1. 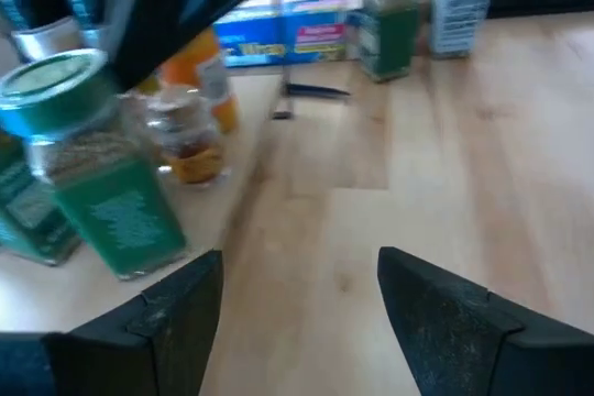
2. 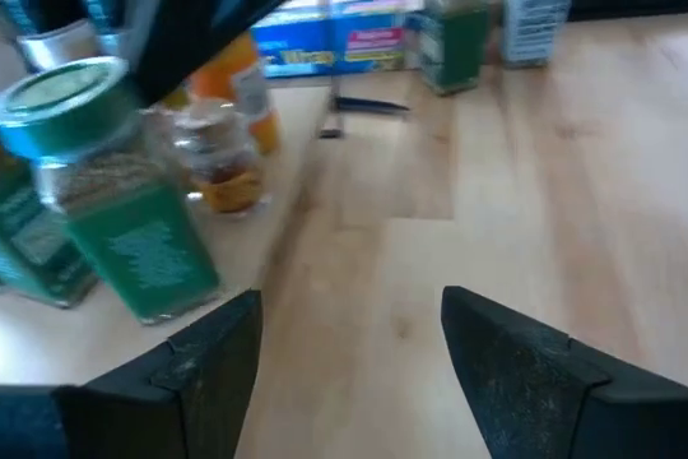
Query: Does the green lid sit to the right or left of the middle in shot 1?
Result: left
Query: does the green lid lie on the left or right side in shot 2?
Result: left
